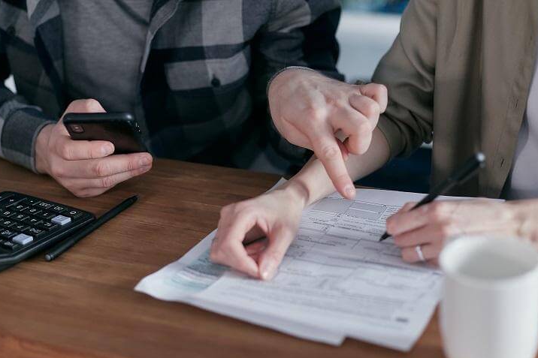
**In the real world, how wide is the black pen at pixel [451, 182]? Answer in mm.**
9 mm.

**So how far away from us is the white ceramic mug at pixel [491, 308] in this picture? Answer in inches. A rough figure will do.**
32 in.

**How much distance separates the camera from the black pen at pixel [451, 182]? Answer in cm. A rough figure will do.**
98 cm.

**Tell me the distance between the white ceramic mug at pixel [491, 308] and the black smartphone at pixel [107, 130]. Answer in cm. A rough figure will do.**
51 cm.

